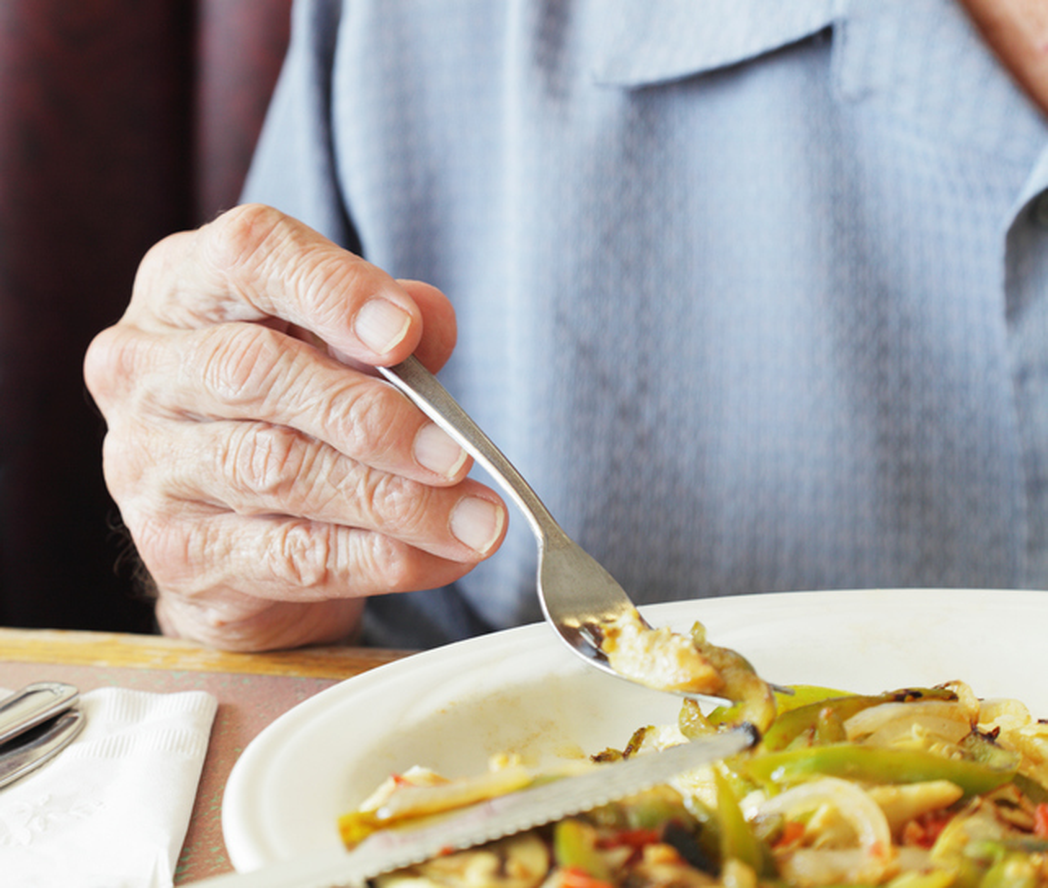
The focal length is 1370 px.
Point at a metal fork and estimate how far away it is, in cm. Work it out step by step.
Pixel: (559, 555)
Opposite edges: (408, 359), (709, 702)
Span in pixels = √((709 - 408)² + (702 - 359)²) = 456 px
Real span ≈ 12.1 cm
Distance from the camera = focal length × real span / span in pixels = 1370 × 12.1 / 456 = 36.4 cm
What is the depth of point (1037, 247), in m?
0.512
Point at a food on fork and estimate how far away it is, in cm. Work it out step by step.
Pixel: (688, 666)
Opposite edges: (603, 627), (774, 704)
Span in pixels = √((774 - 603)² + (704 - 627)²) = 188 px
Real span ≈ 4.5 cm
Distance from the camera = focal length × real span / span in pixels = 1370 × 4.5 / 188 = 32.8 cm
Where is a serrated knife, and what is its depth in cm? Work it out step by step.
Pixel: (488, 820)
Opposite edges: (195, 883), (758, 737)
Span in pixels = √((758 - 195)² + (883 - 737)²) = 582 px
Real span ≈ 11.1 cm
Distance from the camera = focal length × real span / span in pixels = 1370 × 11.1 / 582 = 26.1 cm
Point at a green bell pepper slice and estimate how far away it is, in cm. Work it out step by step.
Pixel: (877, 766)
Opposite edges: (746, 763), (1014, 772)
Span in pixels = √((1014 - 746)² + (772 - 763)²) = 268 px
Real span ≈ 5.9 cm
Distance from the camera = focal length × real span / span in pixels = 1370 × 5.9 / 268 = 30.2 cm
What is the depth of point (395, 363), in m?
0.369
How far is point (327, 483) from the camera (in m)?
0.388
